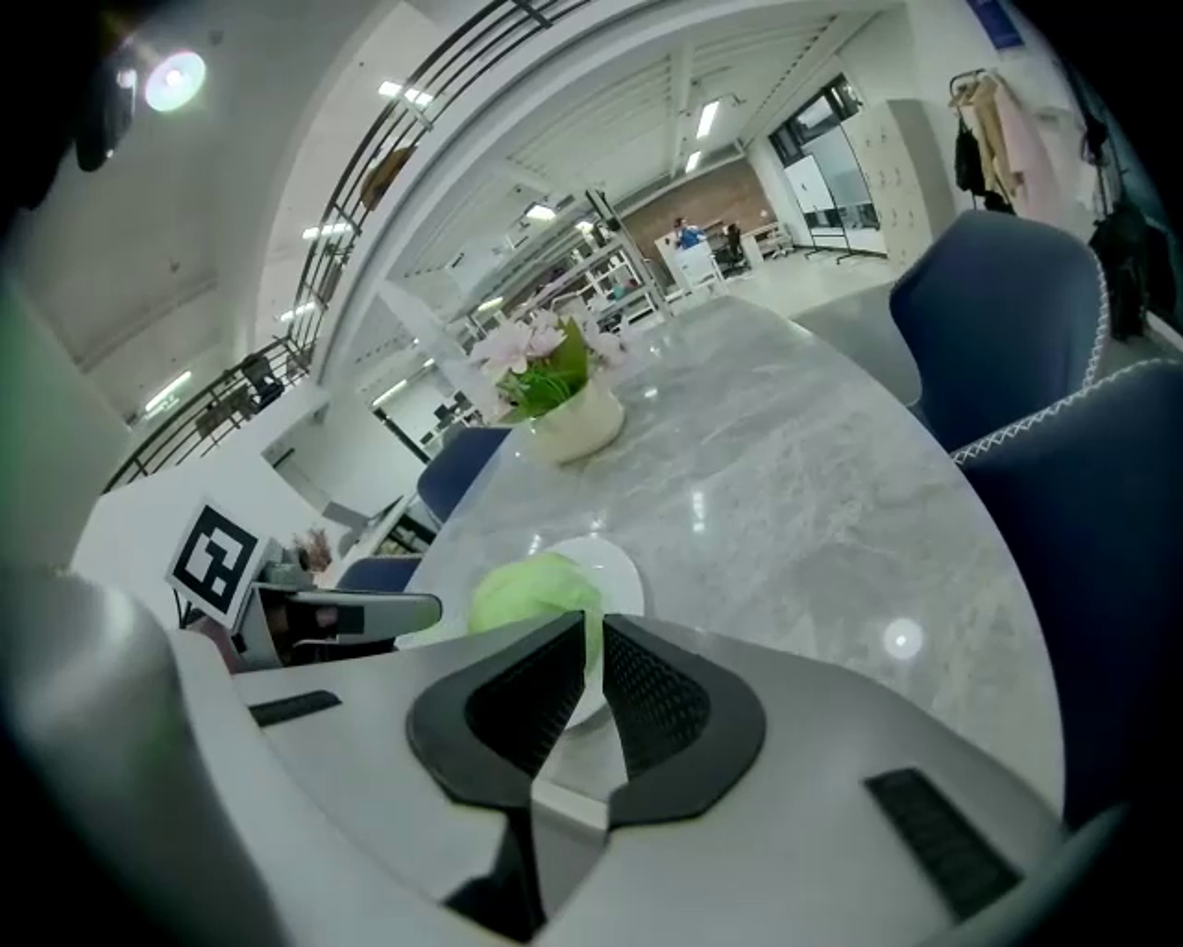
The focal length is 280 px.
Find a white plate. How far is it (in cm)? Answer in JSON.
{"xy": [601, 561], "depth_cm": 22.1}
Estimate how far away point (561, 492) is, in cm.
33.8
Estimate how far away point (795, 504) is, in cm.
15.6
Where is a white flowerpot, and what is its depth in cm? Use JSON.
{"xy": [585, 422], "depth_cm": 32.8}
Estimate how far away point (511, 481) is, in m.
0.471
